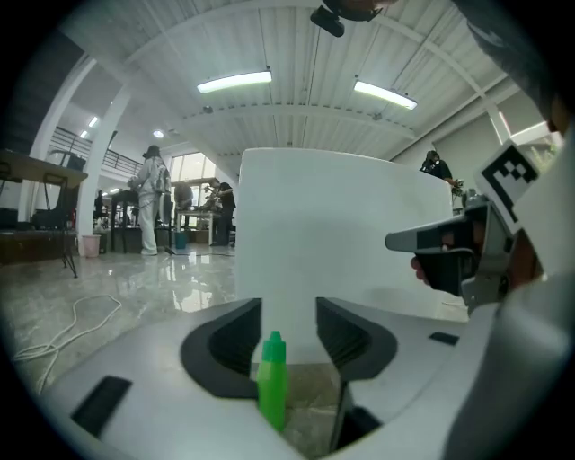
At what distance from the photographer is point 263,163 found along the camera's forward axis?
277 mm

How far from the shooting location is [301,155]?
0.903 feet

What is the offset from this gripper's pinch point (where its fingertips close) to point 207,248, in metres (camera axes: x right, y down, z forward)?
(-1.604, 0.306, 2.306)

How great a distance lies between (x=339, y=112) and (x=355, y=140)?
1.27 meters

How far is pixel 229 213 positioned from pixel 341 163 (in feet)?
9.92

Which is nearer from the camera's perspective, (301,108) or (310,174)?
(310,174)

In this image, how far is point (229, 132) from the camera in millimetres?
2990

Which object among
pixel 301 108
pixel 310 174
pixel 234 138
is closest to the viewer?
pixel 310 174

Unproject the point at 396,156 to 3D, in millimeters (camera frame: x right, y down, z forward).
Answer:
(3316, -2260, 3222)

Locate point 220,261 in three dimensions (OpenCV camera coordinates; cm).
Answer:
(-80.0, 37.5, 147.8)

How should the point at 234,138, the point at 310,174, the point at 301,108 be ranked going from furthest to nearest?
the point at 234,138 → the point at 301,108 → the point at 310,174

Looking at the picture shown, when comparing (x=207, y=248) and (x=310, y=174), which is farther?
(x=207, y=248)

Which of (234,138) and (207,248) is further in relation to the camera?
(234,138)

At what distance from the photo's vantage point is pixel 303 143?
355.0cm

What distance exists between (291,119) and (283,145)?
110.5 centimetres

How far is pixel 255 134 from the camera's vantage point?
10.331ft

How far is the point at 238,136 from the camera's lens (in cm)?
318.3

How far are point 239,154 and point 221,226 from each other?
2850 millimetres

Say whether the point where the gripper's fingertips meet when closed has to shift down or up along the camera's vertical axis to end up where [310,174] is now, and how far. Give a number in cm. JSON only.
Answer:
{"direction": "up", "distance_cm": 17.0}

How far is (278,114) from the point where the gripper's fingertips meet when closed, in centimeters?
322.8

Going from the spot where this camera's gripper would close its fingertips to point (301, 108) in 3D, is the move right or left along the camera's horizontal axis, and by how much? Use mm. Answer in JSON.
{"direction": "right", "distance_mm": 248}

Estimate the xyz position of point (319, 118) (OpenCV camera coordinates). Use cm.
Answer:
(69.2, -253.2, 251.6)

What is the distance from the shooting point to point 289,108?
7.189 ft

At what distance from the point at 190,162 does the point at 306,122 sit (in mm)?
6754

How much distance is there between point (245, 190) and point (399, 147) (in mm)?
4688

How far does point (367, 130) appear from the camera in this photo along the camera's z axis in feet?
8.73

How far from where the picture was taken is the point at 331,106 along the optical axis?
2.13 meters
